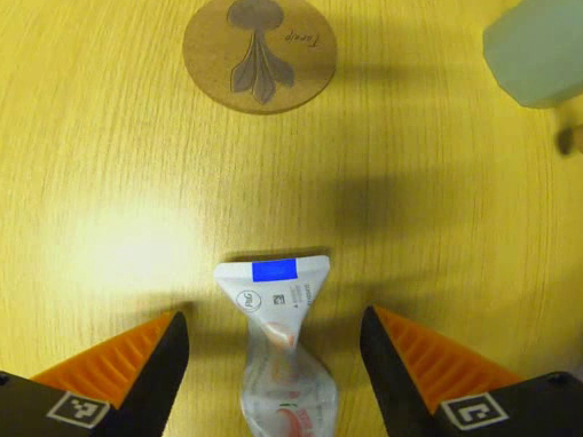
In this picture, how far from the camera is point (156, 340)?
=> 12.8cm
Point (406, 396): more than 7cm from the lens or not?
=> yes
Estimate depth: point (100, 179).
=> 16.1cm
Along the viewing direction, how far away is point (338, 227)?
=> 18.2cm
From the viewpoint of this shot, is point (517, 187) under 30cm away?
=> yes
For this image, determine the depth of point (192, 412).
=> 16.7cm
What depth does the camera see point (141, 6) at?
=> 16.3cm
